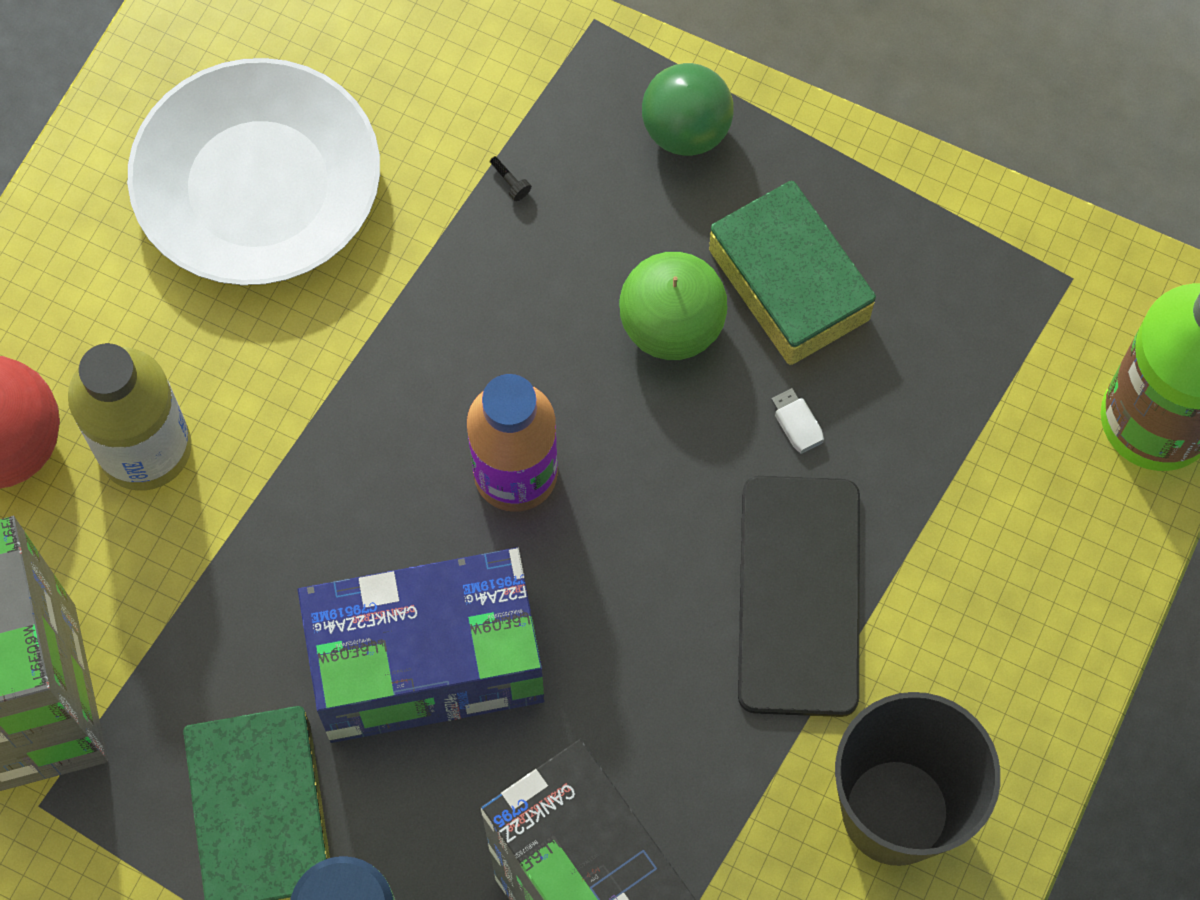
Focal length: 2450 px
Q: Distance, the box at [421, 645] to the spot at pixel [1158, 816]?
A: Just about 1.06 meters.
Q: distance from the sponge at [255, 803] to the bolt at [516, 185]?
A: My estimate is 0.41 meters.
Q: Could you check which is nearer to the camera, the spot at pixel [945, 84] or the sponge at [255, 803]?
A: The sponge at [255, 803] is nearer the lens.
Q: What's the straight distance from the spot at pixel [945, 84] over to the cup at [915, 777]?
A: About 0.67 meters, straight-line.
